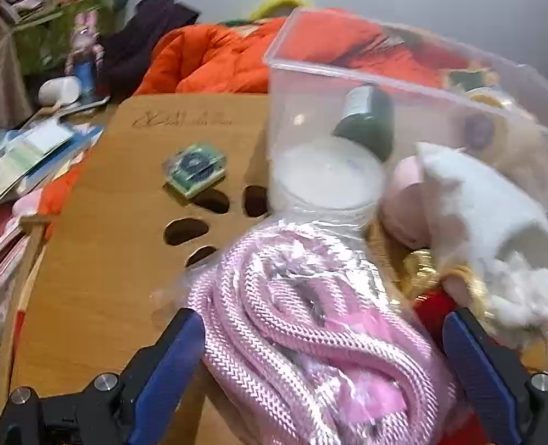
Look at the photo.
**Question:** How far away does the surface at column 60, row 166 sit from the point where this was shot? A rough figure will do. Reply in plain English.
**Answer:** From where the picture was taken, the surface at column 60, row 166 is about 59 centimeters away.

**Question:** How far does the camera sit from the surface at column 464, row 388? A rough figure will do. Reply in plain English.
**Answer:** The photo places the surface at column 464, row 388 at a depth of 8 centimeters.

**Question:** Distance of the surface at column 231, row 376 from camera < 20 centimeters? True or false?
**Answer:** True.

